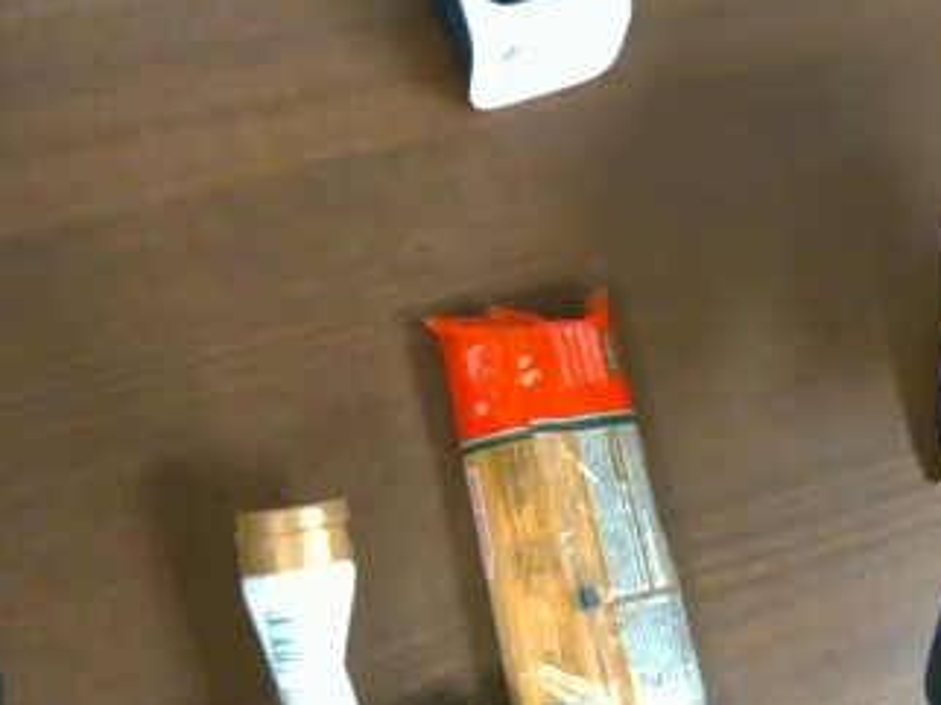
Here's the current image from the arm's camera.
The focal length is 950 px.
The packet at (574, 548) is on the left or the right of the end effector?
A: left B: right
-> B
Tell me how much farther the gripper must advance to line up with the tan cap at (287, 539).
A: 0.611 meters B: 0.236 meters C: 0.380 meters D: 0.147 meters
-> B
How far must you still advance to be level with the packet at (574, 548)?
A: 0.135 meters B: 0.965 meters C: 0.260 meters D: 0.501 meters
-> C
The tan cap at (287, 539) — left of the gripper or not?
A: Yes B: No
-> A
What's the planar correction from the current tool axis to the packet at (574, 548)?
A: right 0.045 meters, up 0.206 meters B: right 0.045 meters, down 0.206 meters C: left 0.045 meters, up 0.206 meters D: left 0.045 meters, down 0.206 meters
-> B
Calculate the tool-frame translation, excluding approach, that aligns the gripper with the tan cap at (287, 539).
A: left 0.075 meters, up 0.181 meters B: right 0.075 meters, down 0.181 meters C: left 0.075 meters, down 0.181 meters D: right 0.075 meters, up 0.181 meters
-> C
